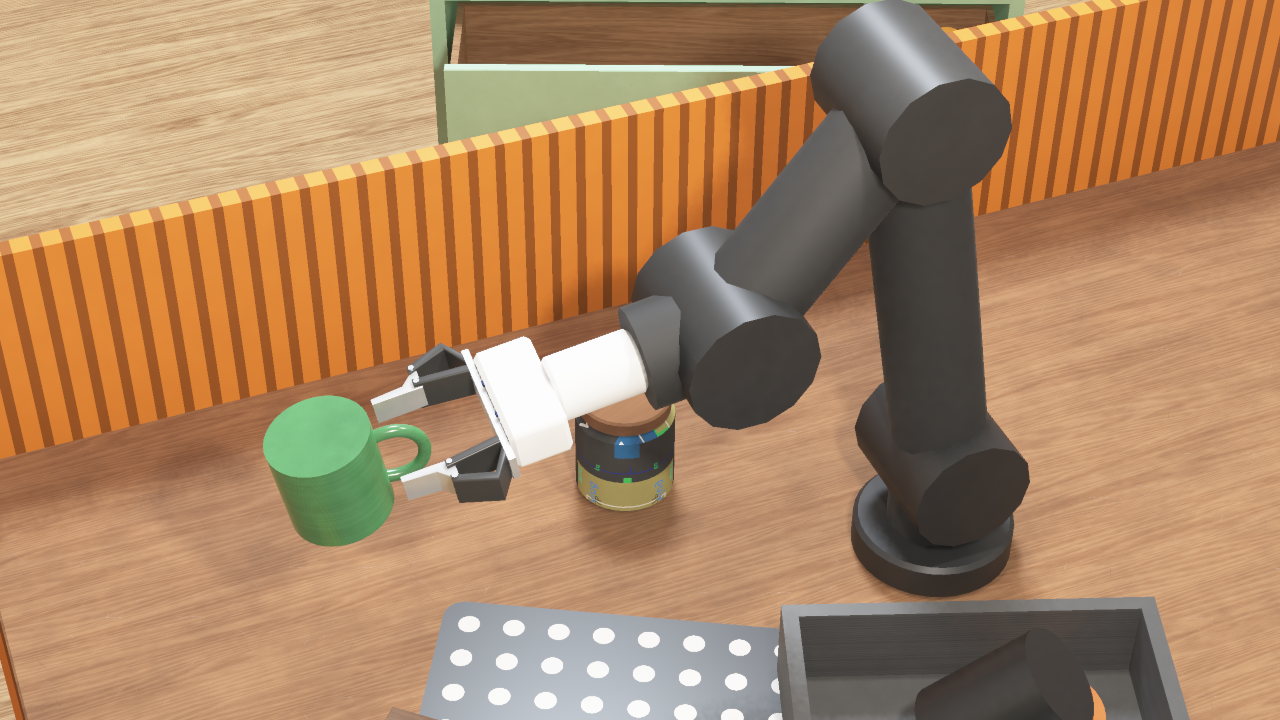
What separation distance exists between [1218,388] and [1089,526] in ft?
0.78

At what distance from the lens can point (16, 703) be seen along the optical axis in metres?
2.22

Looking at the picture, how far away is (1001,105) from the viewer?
1587 mm

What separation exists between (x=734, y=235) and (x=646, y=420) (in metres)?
0.31

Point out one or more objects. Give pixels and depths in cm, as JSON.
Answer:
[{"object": "mug", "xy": [336, 468], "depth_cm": 158.6}]

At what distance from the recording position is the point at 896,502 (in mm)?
1898

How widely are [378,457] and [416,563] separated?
0.32 metres

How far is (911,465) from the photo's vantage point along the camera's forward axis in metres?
1.84

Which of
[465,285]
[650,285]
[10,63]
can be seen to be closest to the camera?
[650,285]

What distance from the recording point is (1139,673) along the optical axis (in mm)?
1803

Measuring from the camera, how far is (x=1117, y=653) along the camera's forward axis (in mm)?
1825

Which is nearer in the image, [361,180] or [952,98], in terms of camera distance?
[952,98]

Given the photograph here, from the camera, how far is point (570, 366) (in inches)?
64.67

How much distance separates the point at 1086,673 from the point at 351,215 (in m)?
0.75

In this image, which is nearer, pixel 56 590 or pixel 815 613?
pixel 815 613

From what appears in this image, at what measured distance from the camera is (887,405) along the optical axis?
1840 mm

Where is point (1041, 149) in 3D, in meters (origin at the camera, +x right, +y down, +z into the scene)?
(0.409, -0.215, 2.293)

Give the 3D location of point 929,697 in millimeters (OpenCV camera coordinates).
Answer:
(217, 253, 1685)
